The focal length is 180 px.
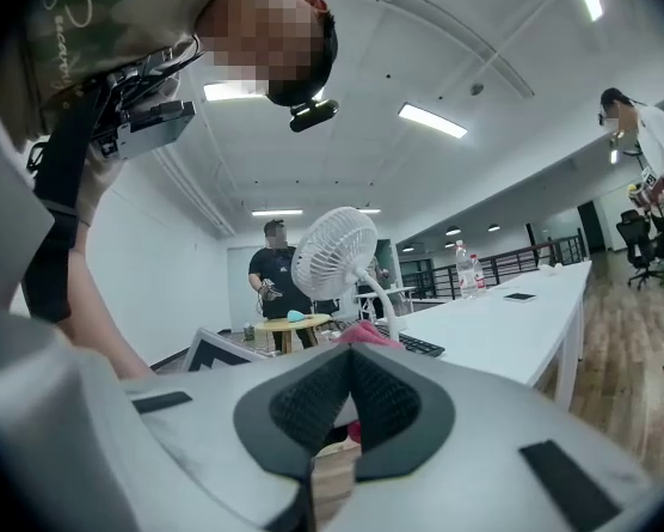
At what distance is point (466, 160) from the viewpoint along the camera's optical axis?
8.855ft

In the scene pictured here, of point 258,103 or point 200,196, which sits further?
point 200,196

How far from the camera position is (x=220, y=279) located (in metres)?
4.350

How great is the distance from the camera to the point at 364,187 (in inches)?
186.44

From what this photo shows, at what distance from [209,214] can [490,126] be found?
5.749 metres

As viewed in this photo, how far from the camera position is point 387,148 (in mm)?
3182

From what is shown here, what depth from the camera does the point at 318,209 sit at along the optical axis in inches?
207.63

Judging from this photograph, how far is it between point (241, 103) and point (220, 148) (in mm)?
1104

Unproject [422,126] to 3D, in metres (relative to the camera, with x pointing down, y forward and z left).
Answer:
(-2.586, 2.503, -1.640)

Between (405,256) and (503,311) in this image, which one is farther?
(405,256)

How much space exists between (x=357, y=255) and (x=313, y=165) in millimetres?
4050

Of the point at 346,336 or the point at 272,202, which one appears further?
the point at 272,202

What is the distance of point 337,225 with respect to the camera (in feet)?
0.706

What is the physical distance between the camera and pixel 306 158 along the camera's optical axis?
3.353m

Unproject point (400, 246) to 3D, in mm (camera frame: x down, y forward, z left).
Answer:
(-602, 5519, -2220)

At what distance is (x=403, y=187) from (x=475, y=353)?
5.370 metres

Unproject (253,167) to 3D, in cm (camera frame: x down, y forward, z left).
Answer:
(-206.3, 340.6, 172.3)

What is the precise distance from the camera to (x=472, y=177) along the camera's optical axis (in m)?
2.694

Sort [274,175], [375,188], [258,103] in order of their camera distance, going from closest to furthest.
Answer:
1. [258,103]
2. [274,175]
3. [375,188]

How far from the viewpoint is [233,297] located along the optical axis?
455.6 centimetres

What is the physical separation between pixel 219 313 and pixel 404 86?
19.141 feet

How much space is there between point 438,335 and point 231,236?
5.431 metres

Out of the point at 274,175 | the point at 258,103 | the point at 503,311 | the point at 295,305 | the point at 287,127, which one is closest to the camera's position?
the point at 503,311
